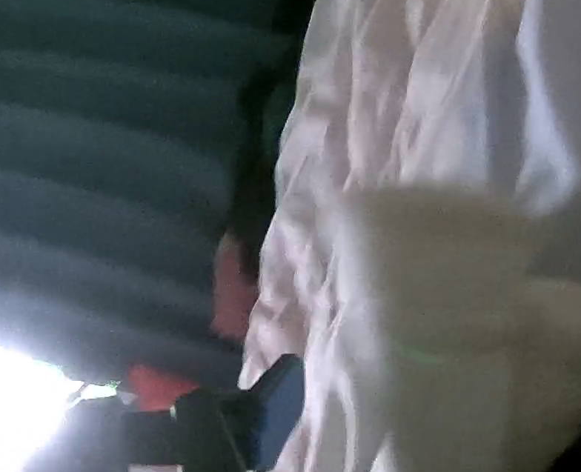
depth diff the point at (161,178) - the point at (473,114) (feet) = 4.2
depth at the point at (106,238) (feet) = 5.0
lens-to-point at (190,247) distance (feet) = 5.1
